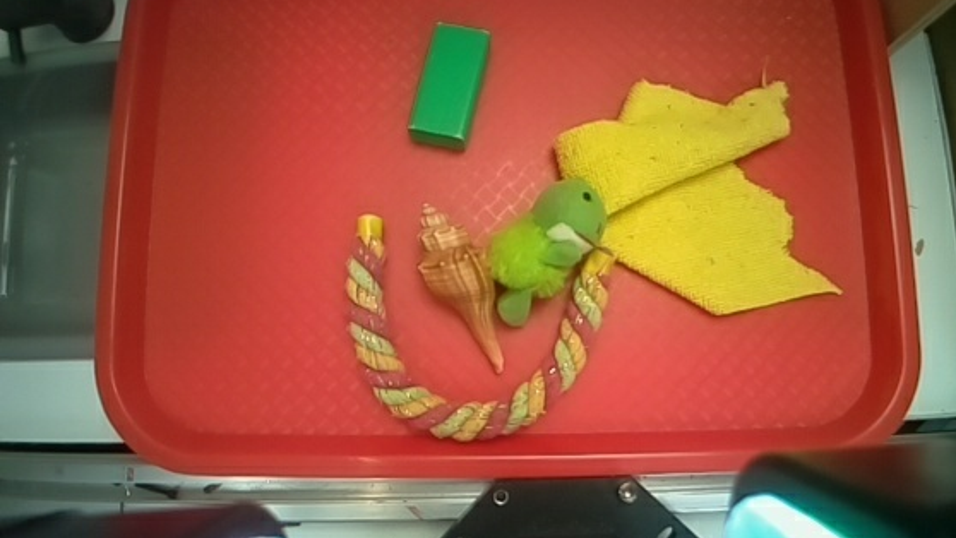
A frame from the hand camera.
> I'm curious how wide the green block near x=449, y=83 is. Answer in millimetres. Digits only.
31
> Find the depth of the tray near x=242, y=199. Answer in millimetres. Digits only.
293
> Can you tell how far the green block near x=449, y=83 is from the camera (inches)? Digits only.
11.5
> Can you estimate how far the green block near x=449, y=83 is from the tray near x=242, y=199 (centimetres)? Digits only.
12.5
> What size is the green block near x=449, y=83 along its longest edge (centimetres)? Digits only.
6.8
